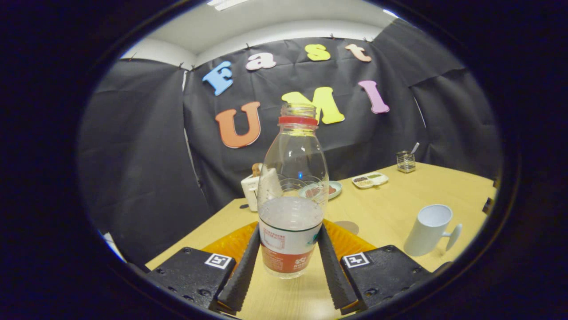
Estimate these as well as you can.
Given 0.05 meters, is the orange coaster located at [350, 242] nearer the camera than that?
no
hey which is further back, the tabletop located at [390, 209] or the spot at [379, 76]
spot at [379, 76]
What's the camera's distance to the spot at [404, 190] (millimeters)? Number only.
421
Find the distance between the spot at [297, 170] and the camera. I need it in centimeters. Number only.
10.3
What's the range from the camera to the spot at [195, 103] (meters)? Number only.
0.836
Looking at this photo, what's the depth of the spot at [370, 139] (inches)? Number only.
31.5
